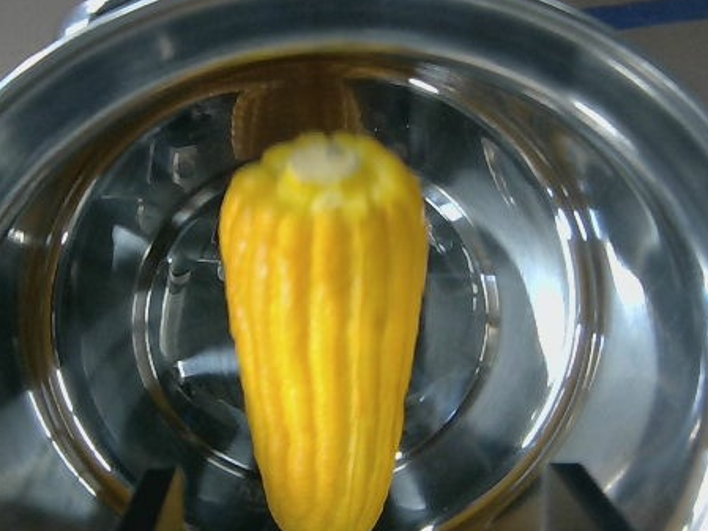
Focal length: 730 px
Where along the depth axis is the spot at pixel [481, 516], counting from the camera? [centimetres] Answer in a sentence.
The scene depth at the spot at pixel [481, 516] is 27.9 cm.
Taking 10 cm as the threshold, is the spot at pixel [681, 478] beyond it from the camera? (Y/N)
Y
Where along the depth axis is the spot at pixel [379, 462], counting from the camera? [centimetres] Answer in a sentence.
The estimated depth of the spot at pixel [379, 462] from the camera is 21.7 cm.
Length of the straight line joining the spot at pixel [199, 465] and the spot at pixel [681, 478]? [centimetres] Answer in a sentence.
The direct distance between the spot at pixel [199, 465] and the spot at pixel [681, 478] works out to 16.1 cm.
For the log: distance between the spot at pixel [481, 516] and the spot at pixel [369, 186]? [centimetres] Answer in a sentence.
As the crow flies, the spot at pixel [481, 516] to the spot at pixel [369, 186] is 15.1 cm.
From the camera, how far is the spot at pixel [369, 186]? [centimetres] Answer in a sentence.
Along the camera's viewing axis, the spot at pixel [369, 186] is 18.9 cm out.
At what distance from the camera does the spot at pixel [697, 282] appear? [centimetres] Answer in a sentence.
The range from the camera to the spot at pixel [697, 282] is 19.5 cm.
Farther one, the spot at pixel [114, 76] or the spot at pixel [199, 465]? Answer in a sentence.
Of the spot at pixel [114, 76] and the spot at pixel [199, 465], the one sitting further away is the spot at pixel [199, 465].
